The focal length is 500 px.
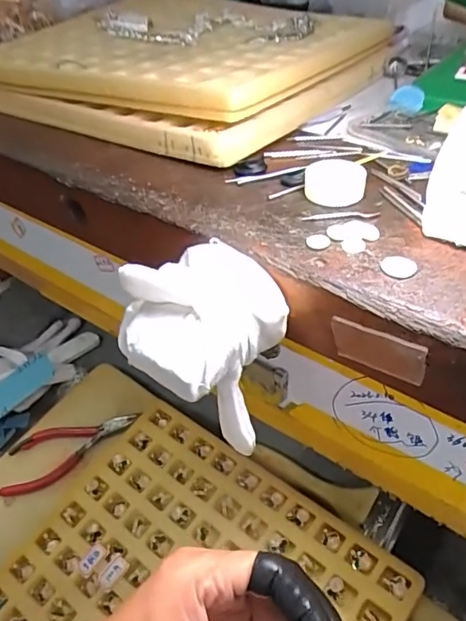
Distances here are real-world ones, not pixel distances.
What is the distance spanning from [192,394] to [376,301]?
0.086 metres

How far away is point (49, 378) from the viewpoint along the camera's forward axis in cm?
48.8

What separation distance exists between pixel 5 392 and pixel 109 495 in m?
0.158

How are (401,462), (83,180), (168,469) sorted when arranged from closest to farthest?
1. (401,462)
2. (83,180)
3. (168,469)

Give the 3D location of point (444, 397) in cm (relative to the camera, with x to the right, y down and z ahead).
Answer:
(8.9, 3.7, 20.4)

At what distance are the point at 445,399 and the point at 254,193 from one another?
0.494 ft

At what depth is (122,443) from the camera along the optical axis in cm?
43.5

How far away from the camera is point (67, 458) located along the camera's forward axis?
44.9 cm

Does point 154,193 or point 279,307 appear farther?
point 154,193

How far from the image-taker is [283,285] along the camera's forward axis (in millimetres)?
232

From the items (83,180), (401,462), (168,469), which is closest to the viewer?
(401,462)

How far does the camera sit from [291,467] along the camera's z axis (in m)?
0.407

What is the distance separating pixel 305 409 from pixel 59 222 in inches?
7.87

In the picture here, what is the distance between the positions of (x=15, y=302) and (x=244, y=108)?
362 millimetres

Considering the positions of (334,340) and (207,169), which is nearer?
(334,340)

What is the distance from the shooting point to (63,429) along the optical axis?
0.466 metres

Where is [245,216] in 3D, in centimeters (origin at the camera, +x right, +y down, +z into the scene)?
(0.7, -4.8, 26.1)

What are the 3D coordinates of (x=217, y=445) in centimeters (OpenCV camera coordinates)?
(-1.3, 11.2, 41.4)

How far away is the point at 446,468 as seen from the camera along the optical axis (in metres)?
0.247

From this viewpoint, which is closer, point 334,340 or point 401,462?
point 334,340

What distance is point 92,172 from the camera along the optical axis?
0.311m

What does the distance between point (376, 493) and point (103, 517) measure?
215 millimetres

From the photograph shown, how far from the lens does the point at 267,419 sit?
0.336m
